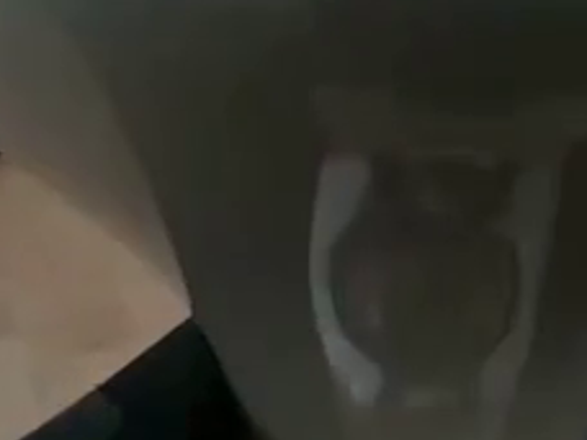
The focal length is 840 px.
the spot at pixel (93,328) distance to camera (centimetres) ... 33.5
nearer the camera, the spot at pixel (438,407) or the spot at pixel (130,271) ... spot at pixel (438,407)
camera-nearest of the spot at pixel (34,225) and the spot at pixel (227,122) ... spot at pixel (227,122)
